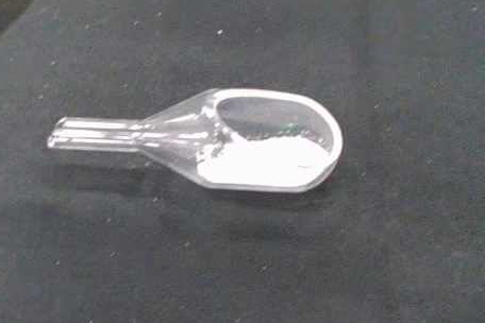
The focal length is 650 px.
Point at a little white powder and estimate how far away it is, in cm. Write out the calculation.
Position in the image: (262, 166)
Edges: (200, 162), (328, 162)
Size in pixels = 328 − 200 = 128 px
Actual size ≈ 4.5 cm
Distance from the camera = focal length × actual size ÷ size in pixels = 650 × 4.5 ÷ 128 = 22.9 cm
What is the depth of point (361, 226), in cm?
22.4
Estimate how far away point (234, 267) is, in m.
0.218
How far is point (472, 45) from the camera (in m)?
0.270
